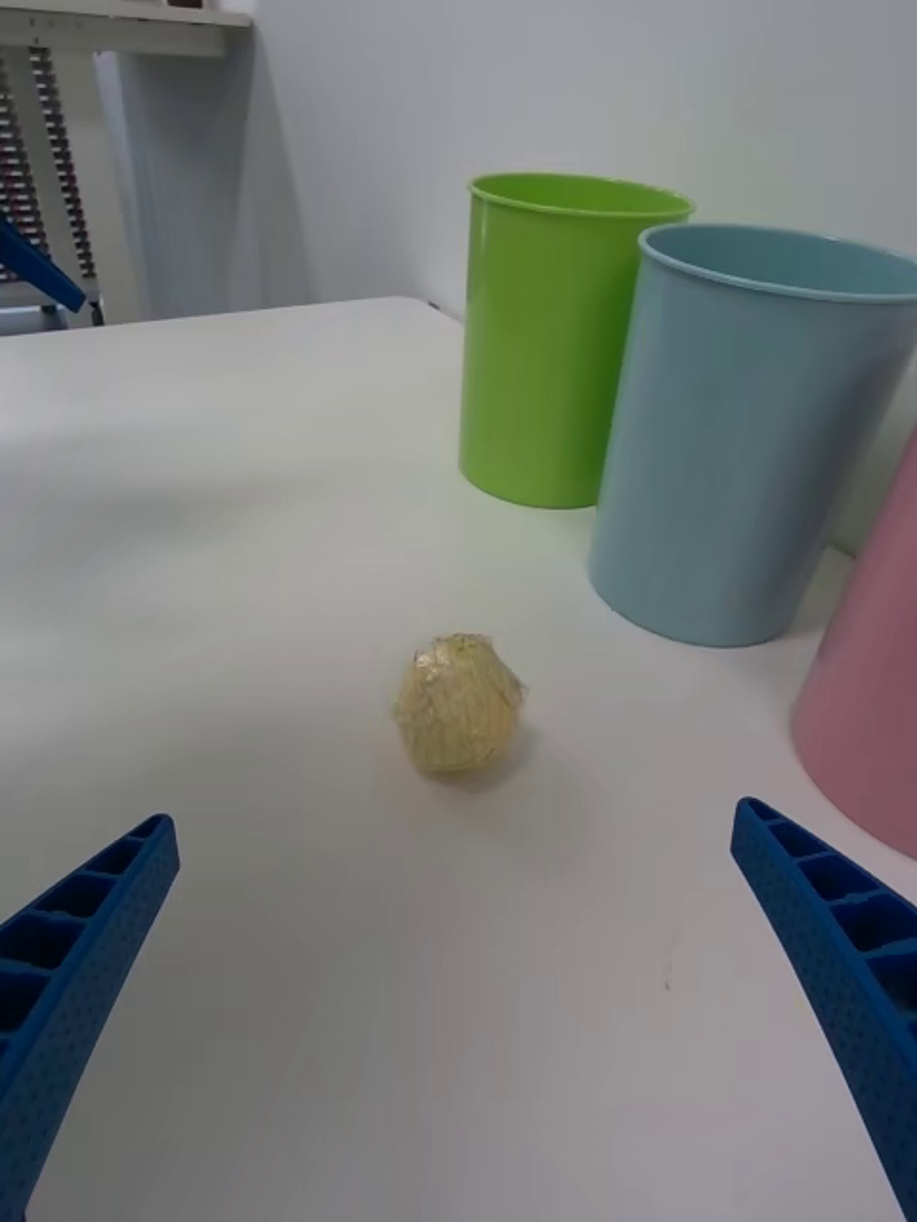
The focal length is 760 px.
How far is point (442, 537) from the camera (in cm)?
56.5
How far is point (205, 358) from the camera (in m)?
0.818
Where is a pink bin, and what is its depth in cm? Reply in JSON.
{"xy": [874, 711], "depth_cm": 34.8}
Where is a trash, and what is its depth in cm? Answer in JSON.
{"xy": [461, 705], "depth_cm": 34.6}
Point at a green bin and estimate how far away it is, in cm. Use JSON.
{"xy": [554, 340], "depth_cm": 52.7}
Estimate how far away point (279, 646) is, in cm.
44.9
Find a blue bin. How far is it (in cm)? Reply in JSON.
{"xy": [751, 434], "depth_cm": 38.4}
